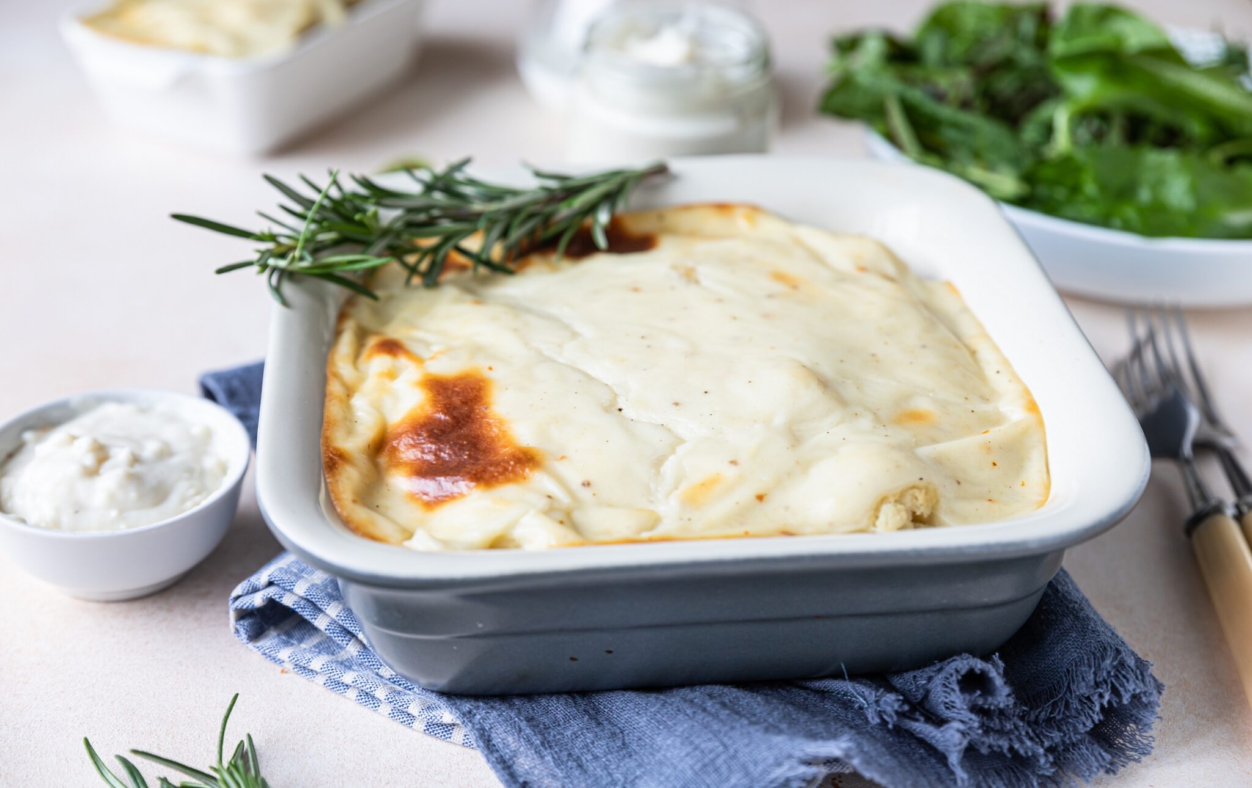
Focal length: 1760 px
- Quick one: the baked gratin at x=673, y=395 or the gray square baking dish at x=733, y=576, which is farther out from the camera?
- Looks like the baked gratin.
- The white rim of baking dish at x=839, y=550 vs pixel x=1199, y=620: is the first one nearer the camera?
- yep
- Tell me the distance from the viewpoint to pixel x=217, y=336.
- About 61.3 centimeters from the camera.
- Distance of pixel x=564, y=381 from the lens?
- That's 47.5 centimeters.
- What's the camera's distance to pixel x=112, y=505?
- Somewhere near 46.0 centimeters.
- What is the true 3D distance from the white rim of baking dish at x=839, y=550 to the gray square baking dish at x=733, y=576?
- approx 2.5 centimeters
